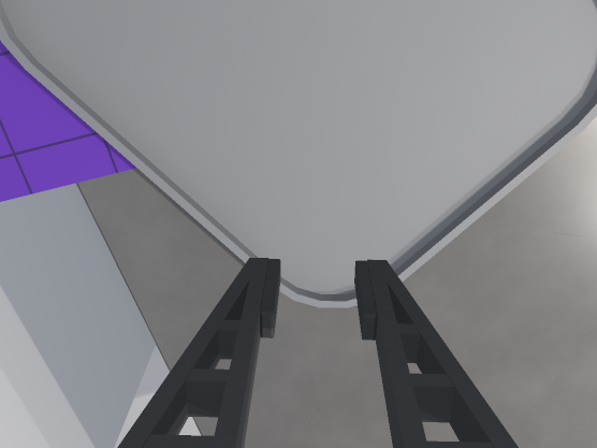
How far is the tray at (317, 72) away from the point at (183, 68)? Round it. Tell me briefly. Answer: Close to 8 centimeters.
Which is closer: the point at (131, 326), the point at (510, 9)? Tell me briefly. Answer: Closer: the point at (510, 9)
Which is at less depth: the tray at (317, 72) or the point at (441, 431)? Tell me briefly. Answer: The tray at (317, 72), it seems.
